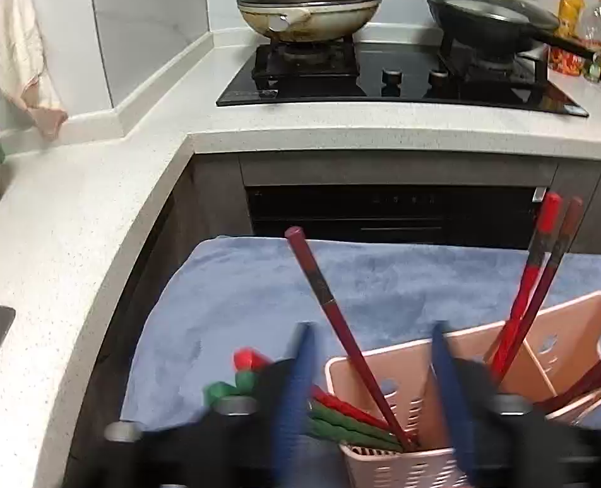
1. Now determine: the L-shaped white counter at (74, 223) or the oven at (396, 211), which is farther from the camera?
I'd go with the oven.
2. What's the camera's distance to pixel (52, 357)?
It's roughly 31.2 centimetres from the lens.
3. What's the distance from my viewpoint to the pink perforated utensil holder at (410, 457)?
That's 16.3 centimetres.
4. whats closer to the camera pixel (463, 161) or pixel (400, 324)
Should be pixel (400, 324).
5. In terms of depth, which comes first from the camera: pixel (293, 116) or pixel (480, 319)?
The nearer one is pixel (480, 319).
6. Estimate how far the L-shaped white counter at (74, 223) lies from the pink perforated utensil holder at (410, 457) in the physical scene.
Just about 48.4 centimetres.
